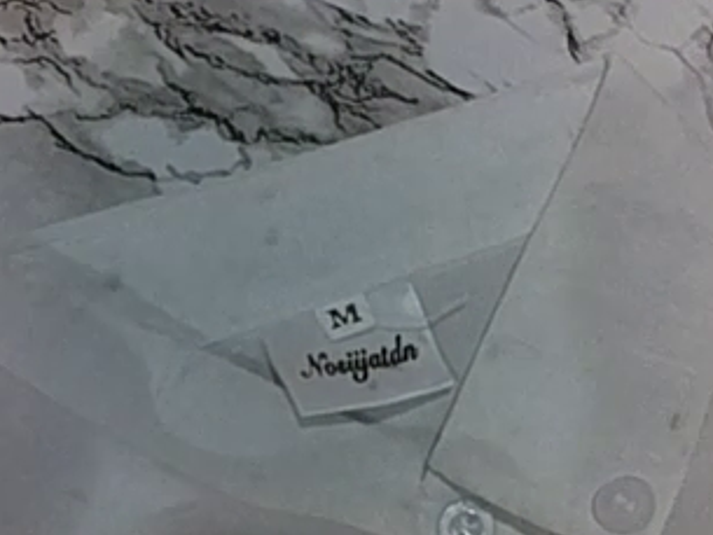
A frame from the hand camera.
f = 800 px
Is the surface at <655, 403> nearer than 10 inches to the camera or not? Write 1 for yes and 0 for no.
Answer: 1
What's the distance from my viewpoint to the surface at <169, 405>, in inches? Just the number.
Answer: 6.0
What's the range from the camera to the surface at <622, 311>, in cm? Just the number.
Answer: 16.6
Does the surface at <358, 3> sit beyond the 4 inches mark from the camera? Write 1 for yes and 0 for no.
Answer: 1
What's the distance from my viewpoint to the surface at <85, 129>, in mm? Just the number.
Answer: 178
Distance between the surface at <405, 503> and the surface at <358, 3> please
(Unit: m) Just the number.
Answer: 0.121
